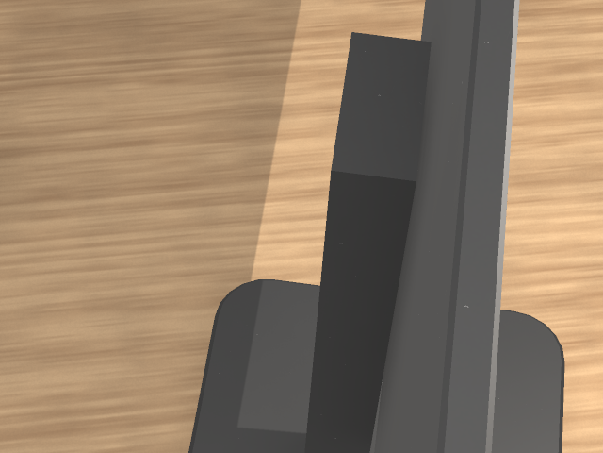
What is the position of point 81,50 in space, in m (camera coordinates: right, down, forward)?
(-0.122, -0.098, 0.827)

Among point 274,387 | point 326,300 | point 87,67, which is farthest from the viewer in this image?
point 87,67

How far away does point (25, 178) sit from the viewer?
775 mm

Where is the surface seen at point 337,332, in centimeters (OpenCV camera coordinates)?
(1.2, 3.6, 50.5)

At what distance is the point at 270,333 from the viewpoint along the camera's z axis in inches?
28.16

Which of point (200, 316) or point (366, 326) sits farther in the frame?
point (200, 316)

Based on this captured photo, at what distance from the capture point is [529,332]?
0.721 metres

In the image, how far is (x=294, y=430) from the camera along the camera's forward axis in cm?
68.6

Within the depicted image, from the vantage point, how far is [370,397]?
53.9 centimetres

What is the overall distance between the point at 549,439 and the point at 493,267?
46.9 centimetres

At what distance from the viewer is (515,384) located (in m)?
0.704

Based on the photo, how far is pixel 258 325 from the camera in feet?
2.354

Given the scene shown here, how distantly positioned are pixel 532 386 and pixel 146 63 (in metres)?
0.282

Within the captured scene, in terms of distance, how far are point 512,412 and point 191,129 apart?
0.766 ft

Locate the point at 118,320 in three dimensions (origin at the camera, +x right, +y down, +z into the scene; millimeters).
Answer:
(-90, 46, 728)

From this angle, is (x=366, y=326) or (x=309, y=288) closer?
(x=366, y=326)

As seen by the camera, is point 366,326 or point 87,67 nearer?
point 366,326

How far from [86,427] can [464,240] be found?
1.575 ft

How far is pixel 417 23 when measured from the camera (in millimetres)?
850

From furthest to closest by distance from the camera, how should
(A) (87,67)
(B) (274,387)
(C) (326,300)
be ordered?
1. (A) (87,67)
2. (B) (274,387)
3. (C) (326,300)

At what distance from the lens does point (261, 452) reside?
679 millimetres

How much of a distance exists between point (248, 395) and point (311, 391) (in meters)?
0.159

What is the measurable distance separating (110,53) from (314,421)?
0.336 m
